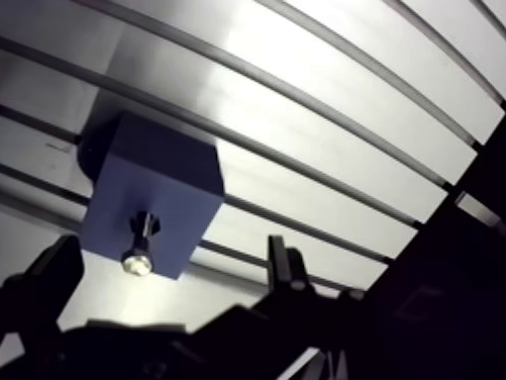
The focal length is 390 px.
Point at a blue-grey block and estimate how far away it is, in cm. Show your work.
Pixel: (159, 178)
Opposite edges: (98, 178), (210, 220)
Apparent size = √((210 − 98)² + (220 − 178)²) = 120 px
Actual size ≈ 7.2 cm
Depth = focal length × actual size ÷ apparent size = 390 × 7.2 ÷ 120 = 23.4 cm
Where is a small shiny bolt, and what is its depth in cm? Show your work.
Pixel: (137, 267)
Opposite edges: (122, 265), (152, 265)
Apparent size = 152 − 122 = 30 px
Actual size ≈ 1.7 cm
Depth = focal length × actual size ÷ apparent size = 390 × 1.7 ÷ 30 = 22.1 cm
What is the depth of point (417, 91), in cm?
28.8
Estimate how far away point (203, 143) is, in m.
0.281
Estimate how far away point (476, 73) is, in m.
0.283
